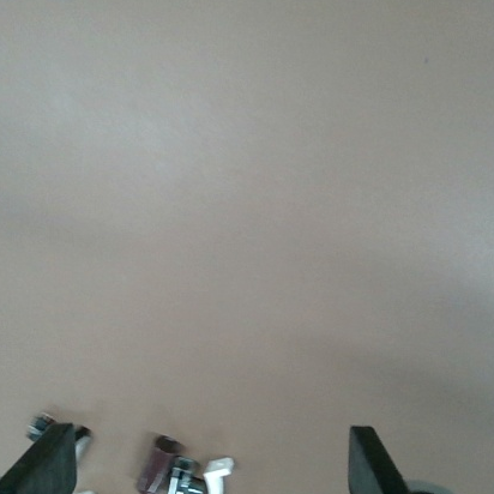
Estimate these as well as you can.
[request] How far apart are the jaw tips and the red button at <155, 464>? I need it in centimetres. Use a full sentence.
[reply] The straight-line distance between the gripper tips and the red button at <155, 464> is 38.1 cm.
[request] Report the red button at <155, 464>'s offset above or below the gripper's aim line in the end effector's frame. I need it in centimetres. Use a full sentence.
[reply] The up/down offset of the red button at <155, 464> from the tool axis, in the tool frame, is 17.4 cm down.
